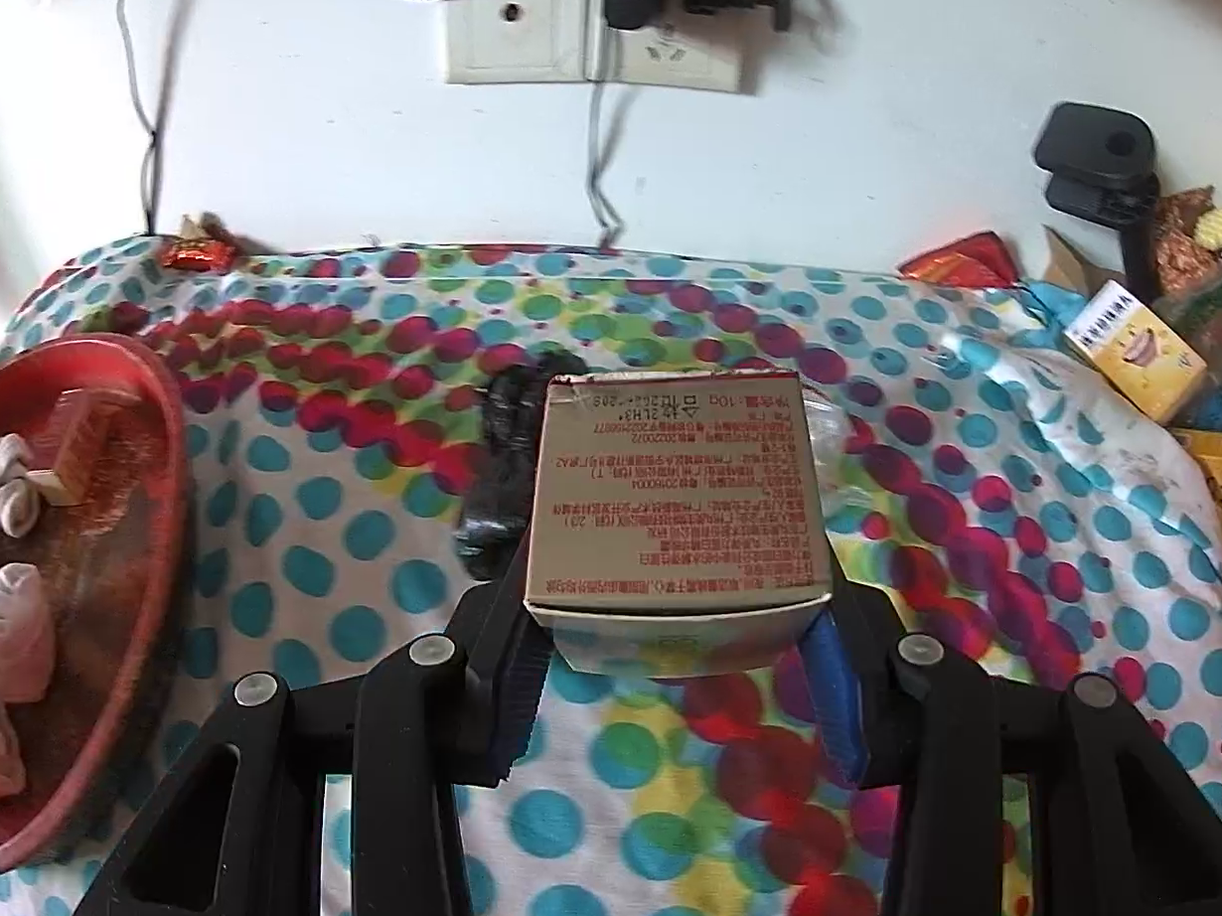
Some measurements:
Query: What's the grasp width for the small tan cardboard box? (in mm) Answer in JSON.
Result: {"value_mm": 45}
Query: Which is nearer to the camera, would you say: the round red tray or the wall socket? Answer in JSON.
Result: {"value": "round red tray"}
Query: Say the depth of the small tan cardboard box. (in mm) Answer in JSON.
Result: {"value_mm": 94}
